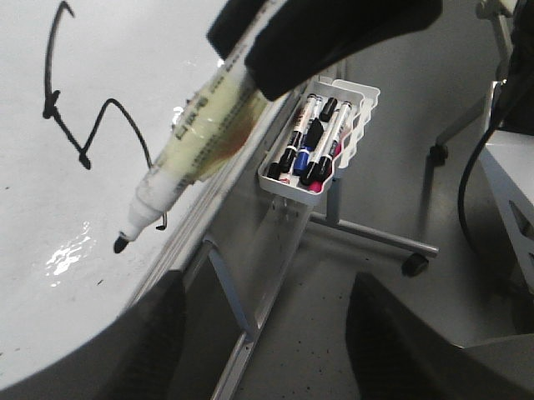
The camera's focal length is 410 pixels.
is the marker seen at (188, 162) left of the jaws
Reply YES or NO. YES
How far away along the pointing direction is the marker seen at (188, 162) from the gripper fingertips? About 0.059 meters along the axis.
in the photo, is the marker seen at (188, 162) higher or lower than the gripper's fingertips In the photo, the marker seen at (188, 162) appears higher than the gripper's fingertips.
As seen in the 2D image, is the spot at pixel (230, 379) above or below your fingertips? In the 2D image, the spot at pixel (230, 379) is below the fingertips.
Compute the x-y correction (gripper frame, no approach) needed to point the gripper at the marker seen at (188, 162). It's 0.030 meters left and 0.022 meters up.
